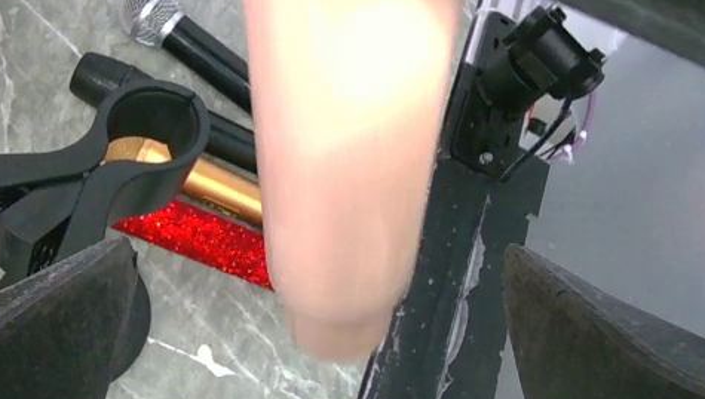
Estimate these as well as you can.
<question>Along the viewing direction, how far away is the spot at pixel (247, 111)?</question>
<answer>0.555 m</answer>
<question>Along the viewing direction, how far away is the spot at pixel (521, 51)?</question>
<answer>0.595 m</answer>
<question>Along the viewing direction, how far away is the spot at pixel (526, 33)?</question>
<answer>0.580 m</answer>
